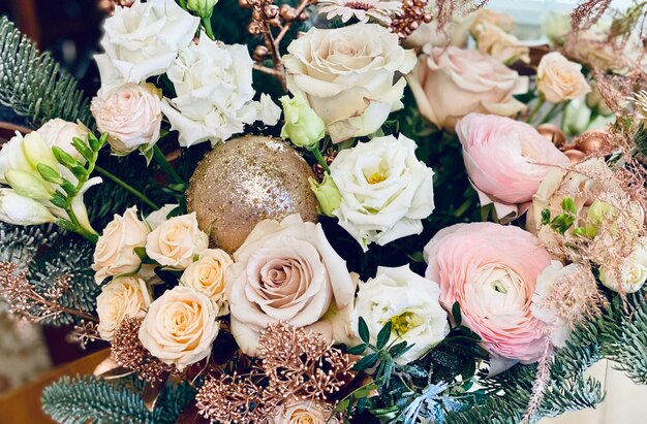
Question: In person, which is bigger, the green flower bud @ <301, 123> or the glittery gold bauble @ <249, 188>?
Answer: That would be the glittery gold bauble.

Question: Teleop here, how wide is the green flower bud @ <301, 123> so I can set the jaws? No need to be exact.
Answer: That'd be about 2 centimeters.

Question: Is the cream rose @ <285, 280> more than 4 centimeters wide, edge to edge? (yes/no)
Answer: Yes.

Question: Can I get the width of the pink ranunculus @ <491, 284>? No need to be exact.
Answer: Something like 8 centimeters.

Question: The green flower bud @ <301, 123> and the glittery gold bauble @ <249, 188>: distance? No need to be exact.
Answer: About 5 centimeters.

Question: Checking: how far is the pink ranunculus @ <491, 284> from my camera right now? No need to be exact.
Answer: About 55 centimeters.

Question: Calculate the distance from the pink ranunculus @ <491, 284> to the cream rose @ <285, 280>. No need to be exact.
Answer: They're about 11 centimeters apart.

